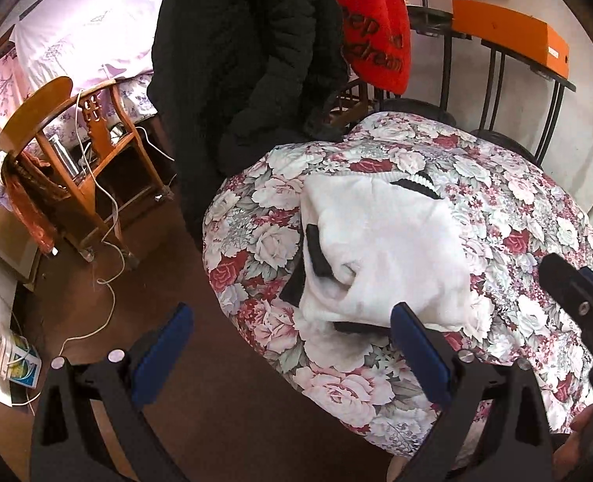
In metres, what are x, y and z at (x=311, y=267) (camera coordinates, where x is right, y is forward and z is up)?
(0.014, 0.230, -0.025)

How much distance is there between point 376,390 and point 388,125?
63.3cm

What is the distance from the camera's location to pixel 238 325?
0.32 m

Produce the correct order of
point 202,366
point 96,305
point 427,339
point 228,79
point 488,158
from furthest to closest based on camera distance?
point 96,305, point 202,366, point 488,158, point 228,79, point 427,339

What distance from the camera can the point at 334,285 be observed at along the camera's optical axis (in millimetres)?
216

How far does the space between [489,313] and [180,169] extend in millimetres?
625

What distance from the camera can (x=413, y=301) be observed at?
0.607 ft

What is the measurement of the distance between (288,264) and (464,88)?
1116mm

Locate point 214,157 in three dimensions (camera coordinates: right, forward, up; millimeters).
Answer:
(-168, 450, 170)

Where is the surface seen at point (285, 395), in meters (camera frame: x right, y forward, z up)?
(-0.026, 0.552, -0.419)

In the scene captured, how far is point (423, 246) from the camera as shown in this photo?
22.1 centimetres

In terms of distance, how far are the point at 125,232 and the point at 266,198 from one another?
3.393ft

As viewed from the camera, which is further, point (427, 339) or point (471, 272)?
point (471, 272)

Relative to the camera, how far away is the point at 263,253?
0.35 metres

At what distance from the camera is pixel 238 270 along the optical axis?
0.34m

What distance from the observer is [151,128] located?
3.296 ft

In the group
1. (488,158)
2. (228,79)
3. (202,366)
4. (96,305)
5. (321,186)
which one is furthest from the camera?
(96,305)

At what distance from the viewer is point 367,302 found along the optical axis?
187 mm

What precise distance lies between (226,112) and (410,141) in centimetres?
44.8

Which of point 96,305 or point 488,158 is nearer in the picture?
point 488,158

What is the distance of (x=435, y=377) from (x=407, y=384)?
19.4cm

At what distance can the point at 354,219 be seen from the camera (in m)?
0.26

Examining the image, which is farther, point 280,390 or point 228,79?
point 280,390
